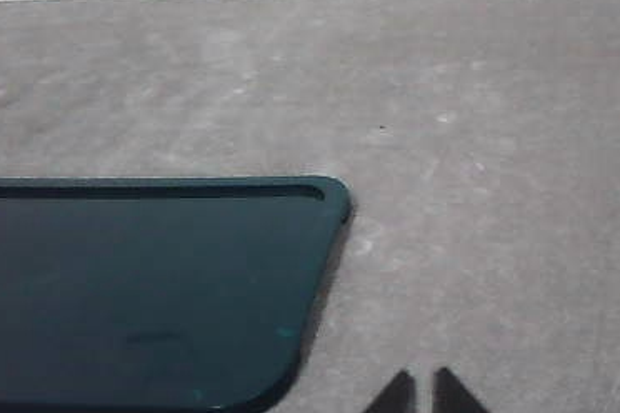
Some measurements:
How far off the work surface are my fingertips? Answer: Approximately 116 mm.
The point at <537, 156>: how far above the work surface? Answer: Approximately 0 mm.
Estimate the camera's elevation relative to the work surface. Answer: Approximately 209 mm.
